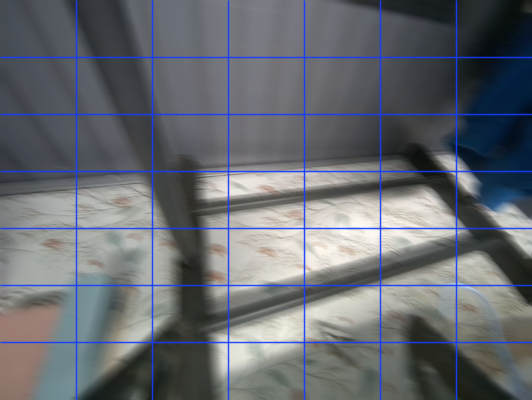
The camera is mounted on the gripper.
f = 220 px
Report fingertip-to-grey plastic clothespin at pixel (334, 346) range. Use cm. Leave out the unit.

24.3

